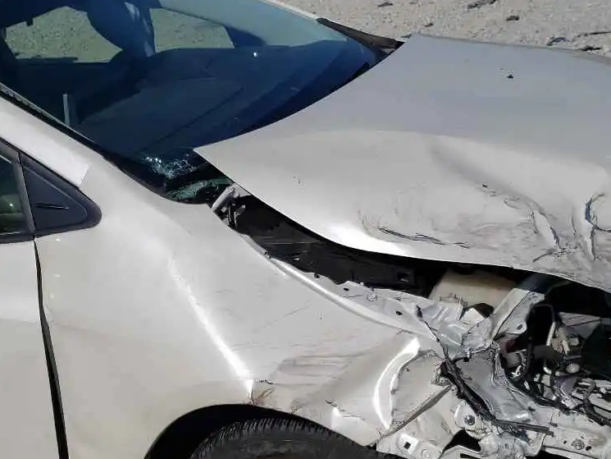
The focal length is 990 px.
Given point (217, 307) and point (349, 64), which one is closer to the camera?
point (217, 307)

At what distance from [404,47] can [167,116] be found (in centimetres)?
96

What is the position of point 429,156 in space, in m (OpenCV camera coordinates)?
(0.29, -0.17, 2.34)

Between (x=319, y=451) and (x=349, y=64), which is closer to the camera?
(x=319, y=451)

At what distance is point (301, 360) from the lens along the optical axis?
2041mm

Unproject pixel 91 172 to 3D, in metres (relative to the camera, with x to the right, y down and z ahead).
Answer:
(-0.49, -0.13, 2.25)

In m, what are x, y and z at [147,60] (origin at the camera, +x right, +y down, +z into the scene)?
(-0.48, -0.51, 3.04)

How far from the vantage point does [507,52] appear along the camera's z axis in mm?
3221

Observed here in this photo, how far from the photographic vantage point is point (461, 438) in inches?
79.4

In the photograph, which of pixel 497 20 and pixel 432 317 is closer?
pixel 432 317

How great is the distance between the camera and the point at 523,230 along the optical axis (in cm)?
212

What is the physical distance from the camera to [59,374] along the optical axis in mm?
2197

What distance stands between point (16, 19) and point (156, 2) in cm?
66

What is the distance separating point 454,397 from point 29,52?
157cm

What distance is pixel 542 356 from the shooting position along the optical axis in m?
2.16

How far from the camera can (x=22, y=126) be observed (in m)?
2.30

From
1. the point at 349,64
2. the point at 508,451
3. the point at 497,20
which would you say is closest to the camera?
the point at 508,451

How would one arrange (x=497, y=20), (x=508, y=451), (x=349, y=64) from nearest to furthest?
(x=508, y=451) → (x=349, y=64) → (x=497, y=20)

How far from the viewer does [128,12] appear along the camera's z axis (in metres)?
3.24

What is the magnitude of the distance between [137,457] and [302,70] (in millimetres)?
1367

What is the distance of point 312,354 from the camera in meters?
2.04

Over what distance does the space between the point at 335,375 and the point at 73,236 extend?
2.20 ft

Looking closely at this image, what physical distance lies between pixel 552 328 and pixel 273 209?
26.4 inches
